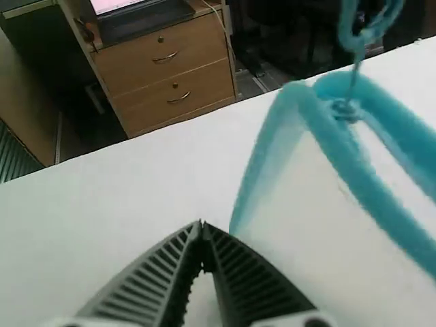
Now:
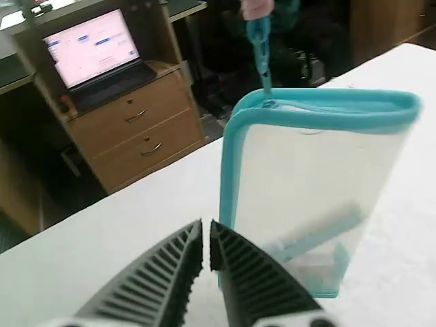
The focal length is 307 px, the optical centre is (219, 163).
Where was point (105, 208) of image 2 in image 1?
[109, 156]
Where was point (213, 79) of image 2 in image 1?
[255, 33]
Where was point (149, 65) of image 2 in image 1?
[187, 1]
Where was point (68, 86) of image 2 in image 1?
[96, 12]
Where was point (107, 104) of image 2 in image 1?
[136, 39]
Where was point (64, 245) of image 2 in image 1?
[56, 192]
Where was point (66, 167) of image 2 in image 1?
[89, 103]
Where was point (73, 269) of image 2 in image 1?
[60, 222]
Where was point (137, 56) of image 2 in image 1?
out of view
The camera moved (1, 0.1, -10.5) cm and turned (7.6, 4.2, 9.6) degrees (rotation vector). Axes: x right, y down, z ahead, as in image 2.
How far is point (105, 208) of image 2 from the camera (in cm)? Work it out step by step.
Same point in image 1: (109, 156)
Lens distortion: small
Without the rotation = (109, 156) rotated by (-7.6, -4.2, -9.6) degrees = (86, 218)
Shift in x = 86 - 105 = -19 px
Pixels from centre = 86 - 219 = -133 px
Depth = (focal length * move right - pixels from centre * move ahead) / shift = (307 * 1 - (-133) * (-10.5)) / (-19) = (307 - 1396.5) / (-19) = -1089.5 / (-19) = 57.3 cm
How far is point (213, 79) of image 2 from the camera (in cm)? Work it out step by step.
Same point in image 1: (255, 33)
Lens distortion: small
Without the rotation = (255, 33) rotated by (-7.6, -4.2, -9.6) degrees = (214, 77)
Shift in y = 77 - 79 = -2 px, too small to triangulate
Depth by eye: about 232.2 cm
